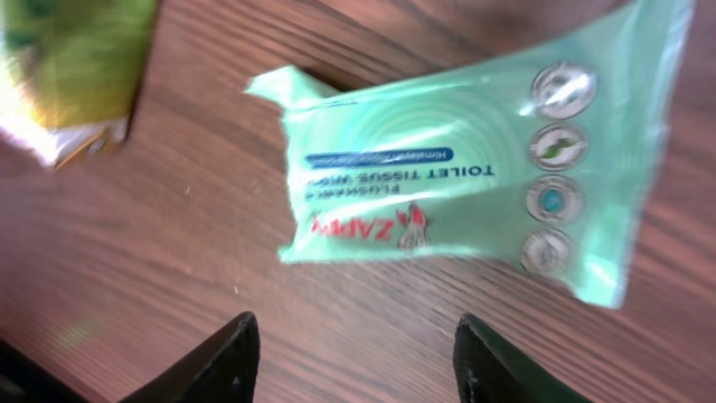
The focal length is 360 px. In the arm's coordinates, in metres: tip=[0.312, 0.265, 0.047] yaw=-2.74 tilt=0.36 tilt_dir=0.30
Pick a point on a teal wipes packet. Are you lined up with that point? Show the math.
Teal wipes packet: pixel (486, 160)
Where the gripper would land: (408, 231)
Error right in the picture ≈ 0.026 m
Error up in the picture ≈ 0.033 m
Picture right, in the arm's axes = (cos(yaw), sin(yaw)) = (cos(-2.74), sin(-2.74)) = (-0.920, -0.391)
Picture up, in the arm's axes = (-sin(yaw), cos(yaw)) = (0.391, -0.920)
Move = error right × picture right + error up × picture up = 0.026 × (-0.920, -0.391) + 0.033 × (0.391, -0.920) = (-0.011, -0.041) m
New position = tip + move = (0.312, 0.265) + (-0.011, -0.041) = (0.301, 0.224) m
Distance to move = √((-0.011)² + (-0.041)²) = 0.042 m
Lined up (within 0.02 m)? 0.042 ≥ 0.02, so no
